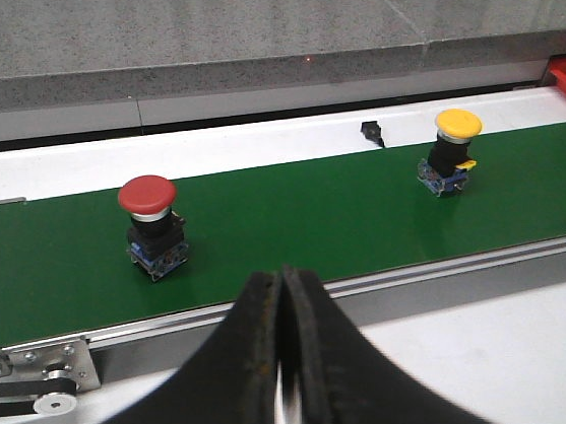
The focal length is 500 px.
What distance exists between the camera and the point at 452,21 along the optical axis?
2.233ft

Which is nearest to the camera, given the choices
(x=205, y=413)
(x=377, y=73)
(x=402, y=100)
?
(x=205, y=413)

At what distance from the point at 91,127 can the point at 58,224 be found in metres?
0.23

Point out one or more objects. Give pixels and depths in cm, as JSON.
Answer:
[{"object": "red-capped button", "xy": [150, 223], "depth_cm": 34.8}, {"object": "yellow-capped button", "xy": [453, 149], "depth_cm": 41.8}]

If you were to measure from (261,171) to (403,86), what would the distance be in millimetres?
314

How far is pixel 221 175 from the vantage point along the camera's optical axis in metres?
0.47

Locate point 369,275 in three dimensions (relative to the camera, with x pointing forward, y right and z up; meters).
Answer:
(0.394, 0.068, -0.050)

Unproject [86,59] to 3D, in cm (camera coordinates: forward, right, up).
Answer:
(57.1, -22.7, 17.7)

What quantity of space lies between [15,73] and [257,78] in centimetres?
27.0

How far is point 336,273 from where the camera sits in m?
0.39

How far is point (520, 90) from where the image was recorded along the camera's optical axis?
0.74 meters

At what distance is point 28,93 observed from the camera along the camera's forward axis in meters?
0.55

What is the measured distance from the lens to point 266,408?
6.8cm

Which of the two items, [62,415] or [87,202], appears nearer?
[62,415]

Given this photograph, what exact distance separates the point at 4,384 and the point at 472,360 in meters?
0.35

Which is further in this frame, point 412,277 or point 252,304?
point 412,277

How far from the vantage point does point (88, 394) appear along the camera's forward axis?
389 mm

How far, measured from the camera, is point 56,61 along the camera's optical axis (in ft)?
1.85
